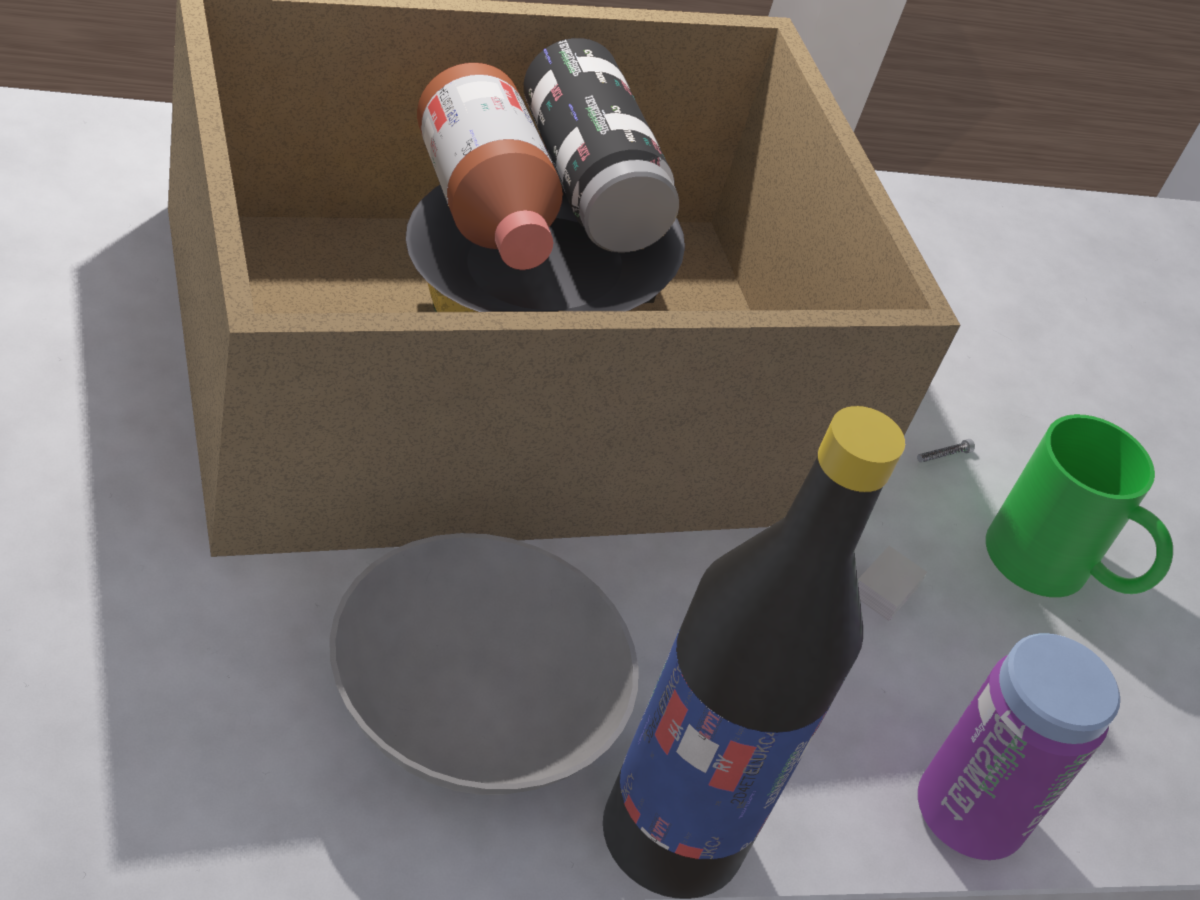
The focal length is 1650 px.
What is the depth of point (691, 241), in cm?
119.3
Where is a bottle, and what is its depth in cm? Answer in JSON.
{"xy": [491, 162], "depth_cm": 91.4}
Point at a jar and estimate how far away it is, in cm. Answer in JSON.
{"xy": [600, 146], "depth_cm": 94.4}
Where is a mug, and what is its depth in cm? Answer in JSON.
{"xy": [1073, 517], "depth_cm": 98.1}
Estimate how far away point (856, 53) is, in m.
2.266
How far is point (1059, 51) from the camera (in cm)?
321.6
